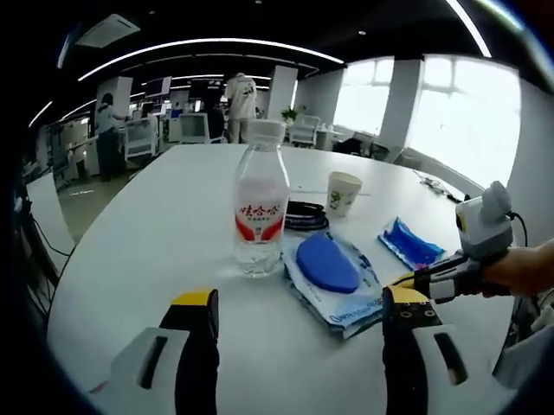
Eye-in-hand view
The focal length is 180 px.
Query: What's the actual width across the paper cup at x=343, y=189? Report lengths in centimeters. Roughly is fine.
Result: Approx. 6 centimeters
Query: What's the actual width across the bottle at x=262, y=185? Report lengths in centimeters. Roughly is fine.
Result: Approx. 5 centimeters
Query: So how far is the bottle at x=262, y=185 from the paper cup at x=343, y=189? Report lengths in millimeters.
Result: Approx. 233 millimeters
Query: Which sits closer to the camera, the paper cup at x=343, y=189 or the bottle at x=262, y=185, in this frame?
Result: The bottle
